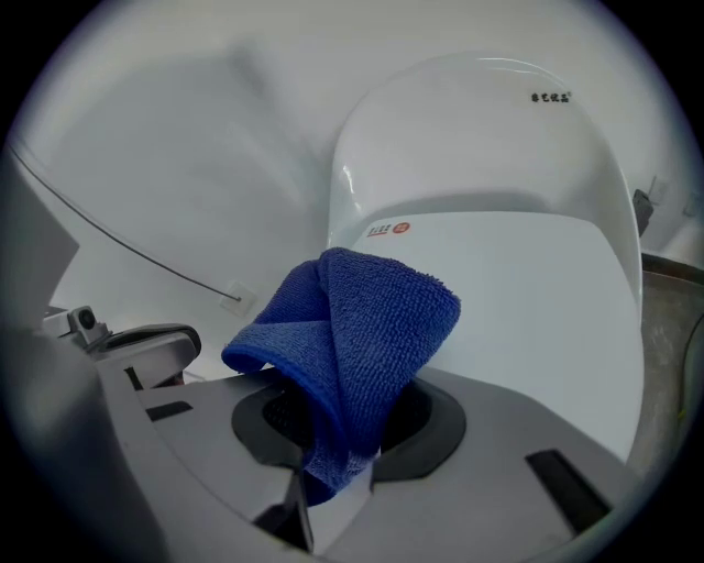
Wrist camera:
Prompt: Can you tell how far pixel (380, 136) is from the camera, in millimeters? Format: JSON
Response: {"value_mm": 187}

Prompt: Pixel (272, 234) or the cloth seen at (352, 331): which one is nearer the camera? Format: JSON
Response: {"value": "cloth seen at (352, 331)"}

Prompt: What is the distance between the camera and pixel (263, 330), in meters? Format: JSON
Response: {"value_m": 0.077}

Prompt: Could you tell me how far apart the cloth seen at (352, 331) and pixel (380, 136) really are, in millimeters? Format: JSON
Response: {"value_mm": 249}

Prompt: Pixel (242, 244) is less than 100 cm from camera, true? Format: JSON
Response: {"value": true}

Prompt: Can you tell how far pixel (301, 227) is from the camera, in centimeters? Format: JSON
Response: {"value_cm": 64.1}

